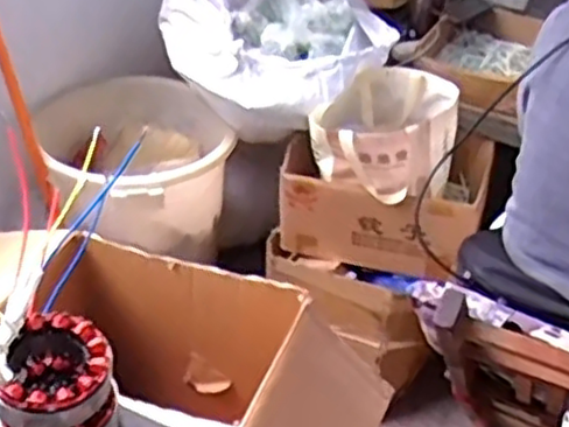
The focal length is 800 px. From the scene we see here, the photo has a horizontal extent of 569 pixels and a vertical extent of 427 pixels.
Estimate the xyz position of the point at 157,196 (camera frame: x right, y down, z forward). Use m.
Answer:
(-0.233, -0.031, 1.479)

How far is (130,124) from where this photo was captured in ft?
5.897

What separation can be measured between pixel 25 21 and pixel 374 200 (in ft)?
2.684

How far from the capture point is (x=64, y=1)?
168.2 centimetres

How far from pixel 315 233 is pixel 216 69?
0.360 metres

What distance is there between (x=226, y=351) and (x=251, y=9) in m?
0.685

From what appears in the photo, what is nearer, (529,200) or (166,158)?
(529,200)

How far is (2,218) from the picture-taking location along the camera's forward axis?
4.910 feet

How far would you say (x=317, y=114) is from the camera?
4.736 feet

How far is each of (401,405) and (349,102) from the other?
605mm

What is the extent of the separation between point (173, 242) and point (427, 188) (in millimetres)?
496

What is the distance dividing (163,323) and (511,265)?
55.0 centimetres

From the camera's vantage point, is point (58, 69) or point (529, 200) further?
point (58, 69)

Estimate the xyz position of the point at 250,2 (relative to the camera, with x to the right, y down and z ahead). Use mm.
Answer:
(-68, -414, 1570)

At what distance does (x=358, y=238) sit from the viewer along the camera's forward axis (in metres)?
1.500

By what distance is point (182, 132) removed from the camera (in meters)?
1.810

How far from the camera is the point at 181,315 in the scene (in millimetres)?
1277

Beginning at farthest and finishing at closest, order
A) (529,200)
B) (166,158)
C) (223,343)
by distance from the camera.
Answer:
(166,158) → (223,343) → (529,200)

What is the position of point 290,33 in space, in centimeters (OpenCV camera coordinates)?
(1.3, -35.2, 156.1)

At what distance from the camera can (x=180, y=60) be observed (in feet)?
5.060

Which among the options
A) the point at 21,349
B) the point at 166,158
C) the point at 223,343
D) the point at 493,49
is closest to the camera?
the point at 21,349

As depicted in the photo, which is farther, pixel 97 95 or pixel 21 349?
pixel 97 95

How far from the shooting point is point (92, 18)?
1762mm
